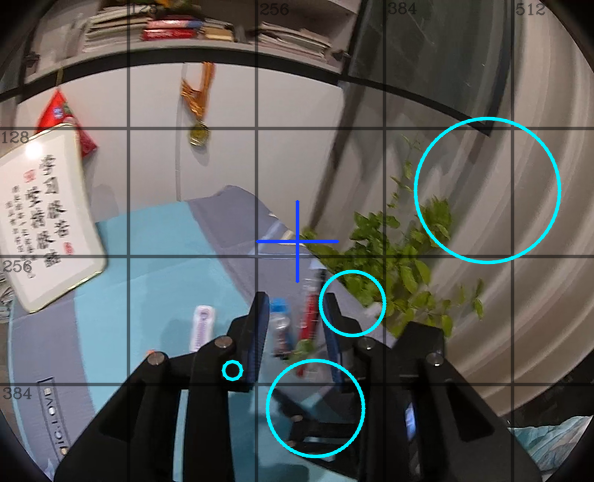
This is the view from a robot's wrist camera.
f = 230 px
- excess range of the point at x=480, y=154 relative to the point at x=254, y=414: 11.6 inches
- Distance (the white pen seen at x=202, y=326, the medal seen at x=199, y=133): 19.3 inches
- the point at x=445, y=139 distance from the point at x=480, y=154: 5.0 inches
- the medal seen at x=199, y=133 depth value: 20.0 inches
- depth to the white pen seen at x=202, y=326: 9.4 inches
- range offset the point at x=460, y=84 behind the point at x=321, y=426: 8.8 inches
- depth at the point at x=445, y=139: 20.1 inches
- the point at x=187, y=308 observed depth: 10.5 inches
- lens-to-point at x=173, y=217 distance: 15.7 inches
